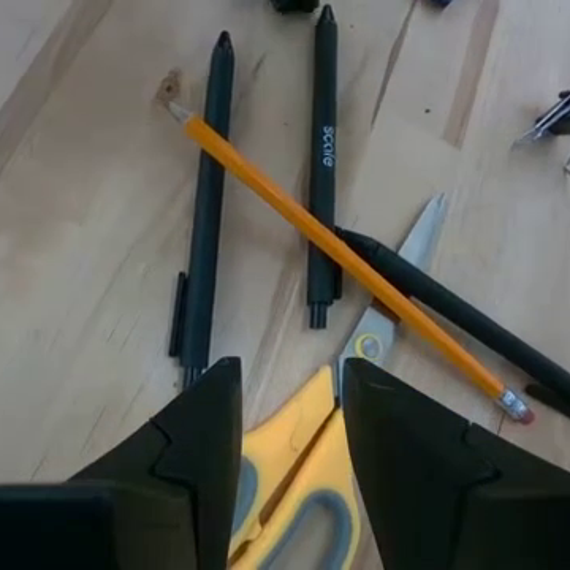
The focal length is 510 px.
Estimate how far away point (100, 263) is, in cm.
17.7
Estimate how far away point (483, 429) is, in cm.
7.2
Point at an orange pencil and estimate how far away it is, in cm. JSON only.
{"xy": [339, 250], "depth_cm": 18.7}
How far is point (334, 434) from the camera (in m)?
0.180
